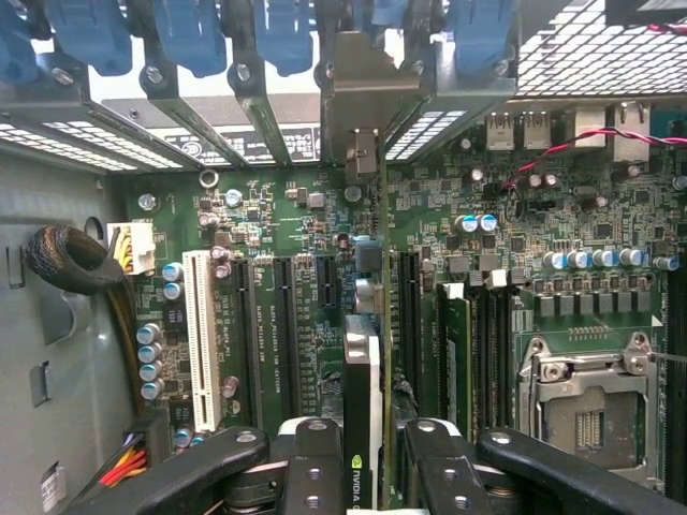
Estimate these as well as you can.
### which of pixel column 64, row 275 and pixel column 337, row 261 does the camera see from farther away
pixel column 337, row 261

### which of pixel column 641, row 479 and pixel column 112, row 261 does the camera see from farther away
pixel column 641, row 479

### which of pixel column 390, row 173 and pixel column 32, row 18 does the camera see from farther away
pixel column 390, row 173

